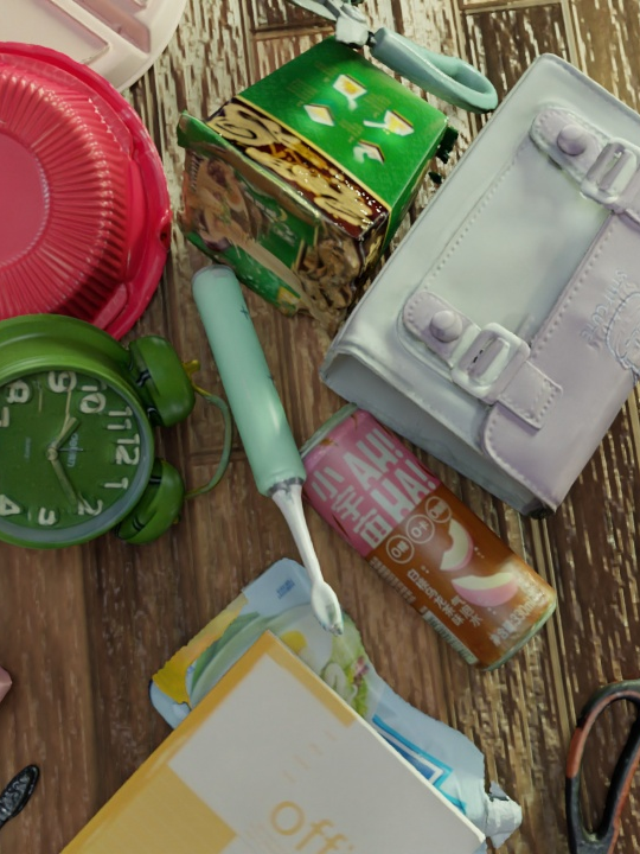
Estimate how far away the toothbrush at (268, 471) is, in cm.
55.1
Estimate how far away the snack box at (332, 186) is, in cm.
58.1
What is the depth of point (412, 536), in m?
0.54
